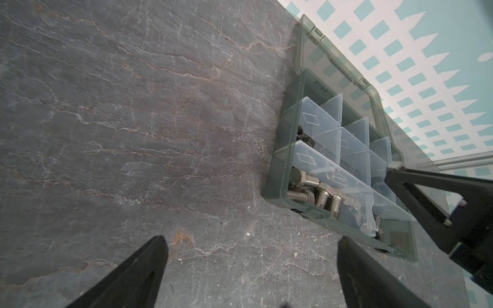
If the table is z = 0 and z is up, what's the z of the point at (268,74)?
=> ~0 centimetres.
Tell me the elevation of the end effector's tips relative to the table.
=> ~10 centimetres.
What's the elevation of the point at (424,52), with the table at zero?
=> ~12 centimetres.
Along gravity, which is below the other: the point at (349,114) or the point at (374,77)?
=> The point at (374,77).
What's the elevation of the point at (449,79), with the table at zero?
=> ~13 centimetres.
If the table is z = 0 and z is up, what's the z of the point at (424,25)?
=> ~14 centimetres.
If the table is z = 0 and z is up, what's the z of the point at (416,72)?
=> ~9 centimetres.
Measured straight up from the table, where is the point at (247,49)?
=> ~0 centimetres.
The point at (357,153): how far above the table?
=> ~4 centimetres.
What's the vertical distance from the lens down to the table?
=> ~19 centimetres.
